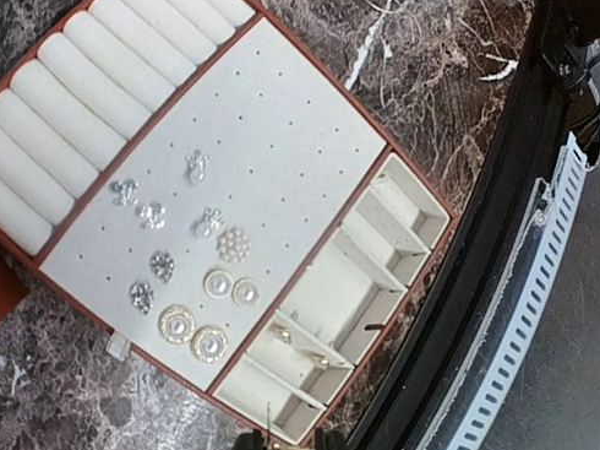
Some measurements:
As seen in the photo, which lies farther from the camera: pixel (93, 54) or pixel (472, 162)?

Pixel (472, 162) is farther.

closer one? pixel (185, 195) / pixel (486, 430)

Pretty sure it's pixel (185, 195).

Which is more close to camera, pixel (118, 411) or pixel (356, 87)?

pixel (118, 411)

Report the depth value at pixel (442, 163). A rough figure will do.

10 inches.

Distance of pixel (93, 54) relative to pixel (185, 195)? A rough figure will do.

~3 inches

